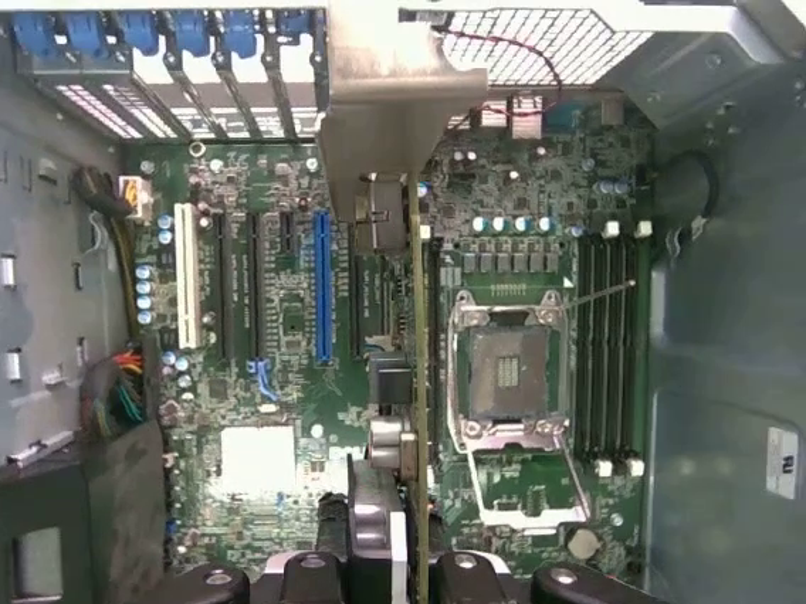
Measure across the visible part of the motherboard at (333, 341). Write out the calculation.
Physical span ≈ 30.2 cm
Endpoints: (160, 341), (642, 343)
Span in the image = √((642 − 160)² + (343 − 341)²) = 482 px
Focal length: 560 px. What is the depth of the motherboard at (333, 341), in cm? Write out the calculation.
Depth = focal length × physical span ÷ span in the image = 560 × 30.2 ÷ 482 = 35.1 cm
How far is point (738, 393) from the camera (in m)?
0.275
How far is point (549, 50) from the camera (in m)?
0.256
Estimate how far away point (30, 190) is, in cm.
24.2
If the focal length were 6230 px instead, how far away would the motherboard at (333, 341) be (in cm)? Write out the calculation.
Depth = focal length × physical span ÷ span in the image = 6230 × 30.2 ÷ 482 = 390.3 cm
